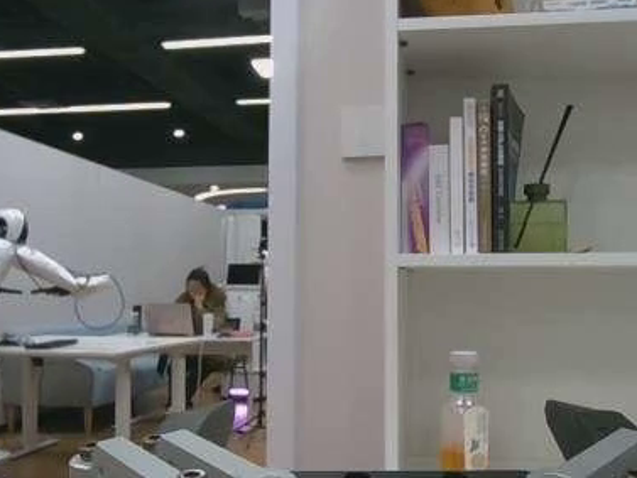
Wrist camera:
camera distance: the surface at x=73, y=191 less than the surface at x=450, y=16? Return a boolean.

False

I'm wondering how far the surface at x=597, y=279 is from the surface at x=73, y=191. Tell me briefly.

4957 mm

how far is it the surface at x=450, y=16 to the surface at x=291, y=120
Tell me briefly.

Straight line: 368 mm.

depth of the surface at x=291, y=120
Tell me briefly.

Roughly 1235 mm.

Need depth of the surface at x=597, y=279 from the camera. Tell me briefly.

Looks like 1108 mm.

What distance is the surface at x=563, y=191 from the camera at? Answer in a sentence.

It's about 1130 mm away.

